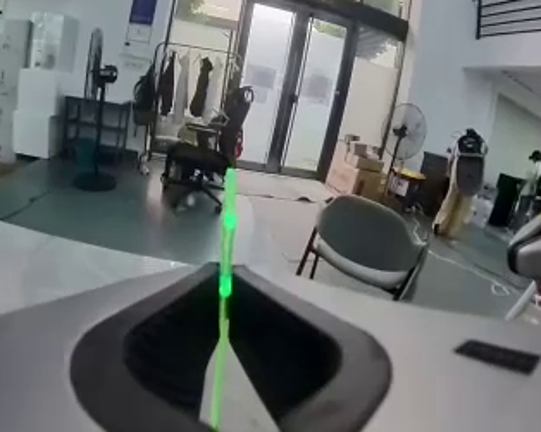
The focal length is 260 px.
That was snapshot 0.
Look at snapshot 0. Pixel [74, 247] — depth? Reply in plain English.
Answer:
Pixel [74, 247] sits about 0.37 m away.
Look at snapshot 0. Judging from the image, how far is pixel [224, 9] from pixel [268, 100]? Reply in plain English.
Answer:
Roughly 1.37 m in a straight line.
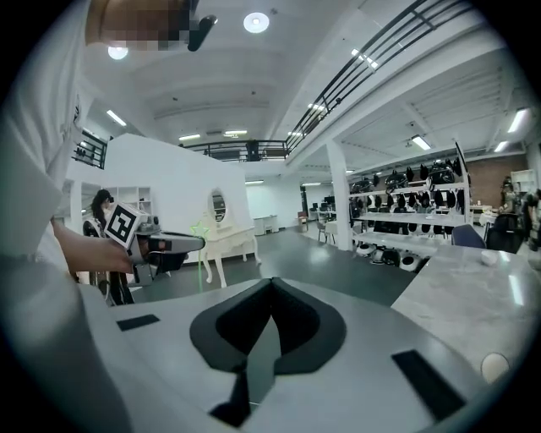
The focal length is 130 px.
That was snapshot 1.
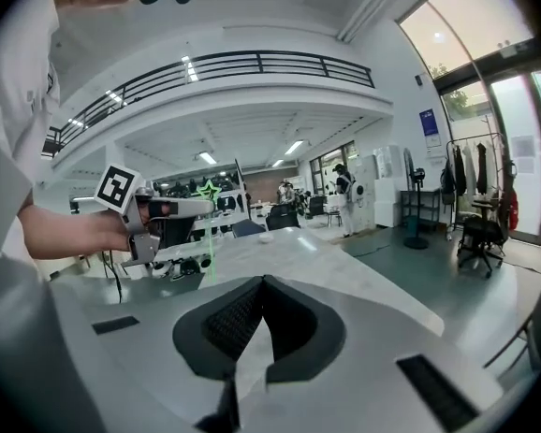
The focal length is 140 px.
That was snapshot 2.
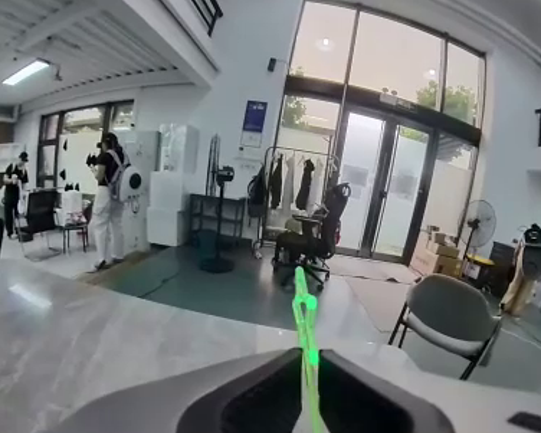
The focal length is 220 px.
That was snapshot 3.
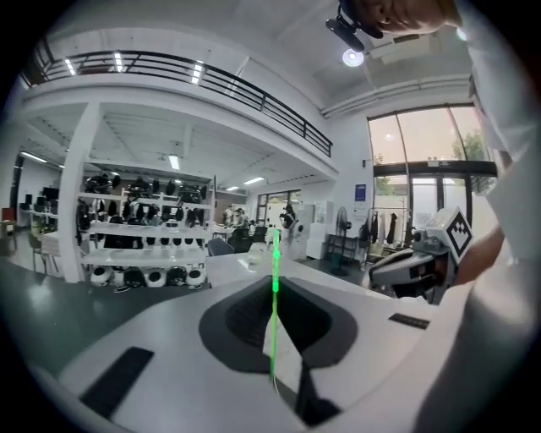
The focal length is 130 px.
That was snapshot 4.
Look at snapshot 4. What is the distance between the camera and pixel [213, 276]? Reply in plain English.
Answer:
0.65 m from the camera.
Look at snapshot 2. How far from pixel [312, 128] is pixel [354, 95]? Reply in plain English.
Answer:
Estimated: 1.58 m.
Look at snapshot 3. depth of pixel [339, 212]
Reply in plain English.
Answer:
Close to 2.22 m.
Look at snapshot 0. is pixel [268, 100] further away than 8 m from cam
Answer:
no
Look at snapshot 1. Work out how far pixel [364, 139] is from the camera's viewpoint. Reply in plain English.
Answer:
About 2.54 m.
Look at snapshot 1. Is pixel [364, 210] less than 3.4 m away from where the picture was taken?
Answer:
yes
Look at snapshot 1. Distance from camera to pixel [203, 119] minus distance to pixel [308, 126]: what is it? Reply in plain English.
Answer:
1.82 m more distance.
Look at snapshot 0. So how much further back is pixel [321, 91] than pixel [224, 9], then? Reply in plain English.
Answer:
Estimated 0.93 m.
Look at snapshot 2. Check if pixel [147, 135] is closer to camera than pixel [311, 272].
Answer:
no
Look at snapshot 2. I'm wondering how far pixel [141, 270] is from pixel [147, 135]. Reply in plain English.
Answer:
Approximately 2.55 m.
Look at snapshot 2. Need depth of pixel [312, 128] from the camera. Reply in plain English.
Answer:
Estimated at 3.34 m.
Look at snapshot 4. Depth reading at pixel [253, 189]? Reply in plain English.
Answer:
The camera is 5.56 m from pixel [253, 189].
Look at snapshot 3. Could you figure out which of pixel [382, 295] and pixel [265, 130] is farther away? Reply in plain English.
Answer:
I'd go with pixel [265, 130].
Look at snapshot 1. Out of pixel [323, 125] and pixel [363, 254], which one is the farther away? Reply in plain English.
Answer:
Pixel [323, 125] is farther.
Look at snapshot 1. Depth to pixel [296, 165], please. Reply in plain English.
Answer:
I'd estimate 4.04 m.
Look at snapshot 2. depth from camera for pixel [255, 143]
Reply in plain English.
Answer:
3.78 m.
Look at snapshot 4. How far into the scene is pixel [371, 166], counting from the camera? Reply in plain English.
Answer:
About 2.74 m from the camera.
